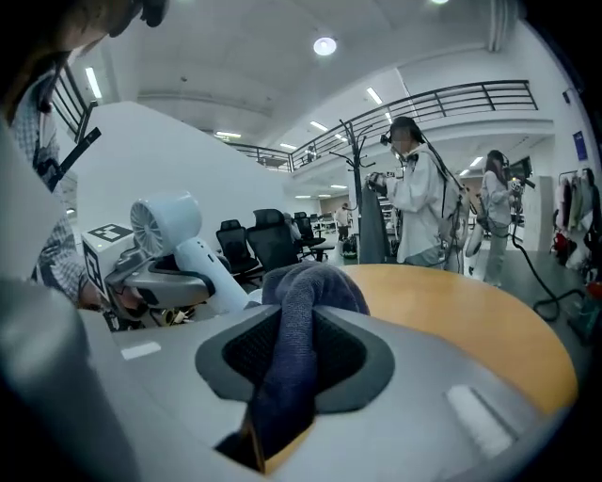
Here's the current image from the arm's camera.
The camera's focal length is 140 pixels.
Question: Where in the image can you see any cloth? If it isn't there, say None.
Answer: 292,329

